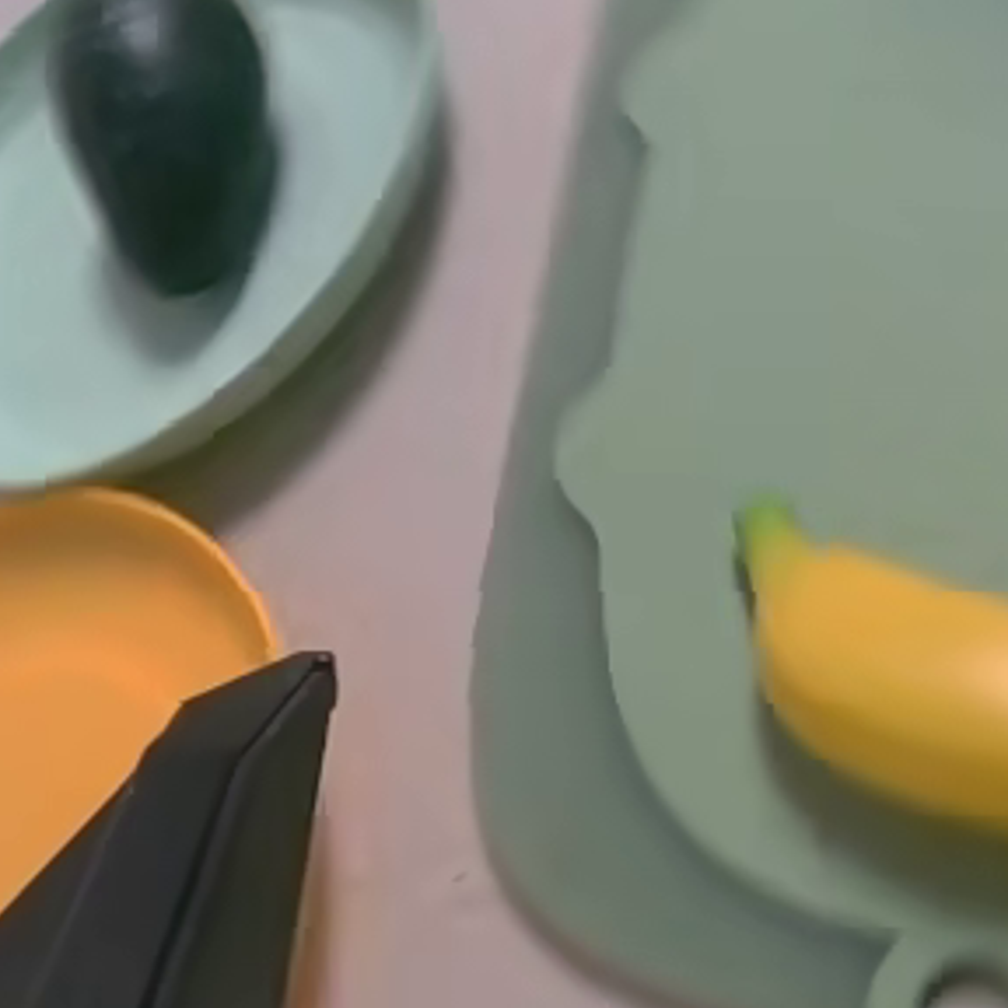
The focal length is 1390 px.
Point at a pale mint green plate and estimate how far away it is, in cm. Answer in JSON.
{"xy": [26, 365], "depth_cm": 38.6}
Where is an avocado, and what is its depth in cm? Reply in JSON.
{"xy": [159, 61], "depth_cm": 34.0}
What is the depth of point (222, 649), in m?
0.315
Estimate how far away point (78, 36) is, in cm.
35.1
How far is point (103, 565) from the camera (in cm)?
33.9
